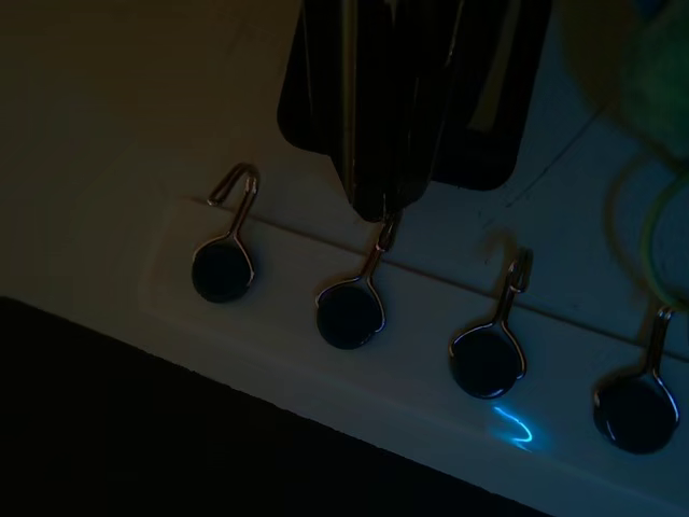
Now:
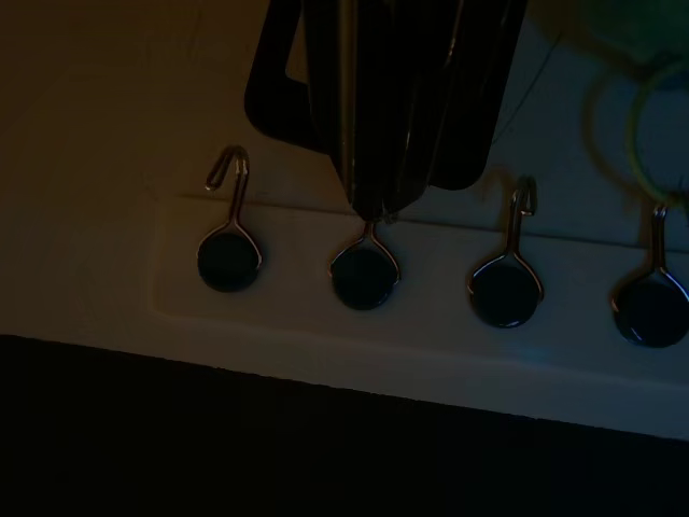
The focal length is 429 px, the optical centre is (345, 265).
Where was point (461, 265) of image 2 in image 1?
[448, 324]
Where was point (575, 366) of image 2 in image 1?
[544, 451]
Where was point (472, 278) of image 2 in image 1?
[455, 340]
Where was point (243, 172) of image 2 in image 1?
[252, 191]
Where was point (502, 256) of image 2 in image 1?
[490, 324]
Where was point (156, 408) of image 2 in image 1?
[129, 398]
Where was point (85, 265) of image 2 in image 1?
[88, 247]
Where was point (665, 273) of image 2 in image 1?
[657, 377]
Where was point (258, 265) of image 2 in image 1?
[249, 282]
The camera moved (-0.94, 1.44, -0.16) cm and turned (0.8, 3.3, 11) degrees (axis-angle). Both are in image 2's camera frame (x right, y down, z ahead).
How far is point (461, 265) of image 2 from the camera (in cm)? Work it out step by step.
Match in image 1: (448, 324)
Lens distortion: small
With the camera's turn undone = (448, 324) rotated by (-0.8, -3.3, -11) degrees = (432, 311)
Shift in y = 311 − 265 = 46 px
Pixels from centre = 311 − 265 = 46 px
Depth = (focal length × move down − pixels from centre × move ahead) / shift = (429 × 1.44 − 46 × (-0.16)) / 46 = (617.76 − (-7.36)) / 46 = 625.12 / 46 = 13.6 cm
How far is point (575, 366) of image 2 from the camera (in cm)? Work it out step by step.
Match in image 1: (544, 451)
Lens distortion: small
With the camera's turn undone = (544, 451) rotated by (-0.8, -3.3, -11) degrees = (547, 415)
Shift in y = 415 − 366 = 49 px
Pixels from centre = 415 − 265 = 150 px
Depth = (focal length × move down − pixels from centre × move ahead) / shift = (429 × 1.44 − 150 × (-0.16)) / 49 = (617.76 − (-24)) / 49 = 641.76 / 49 = 13.1 cm
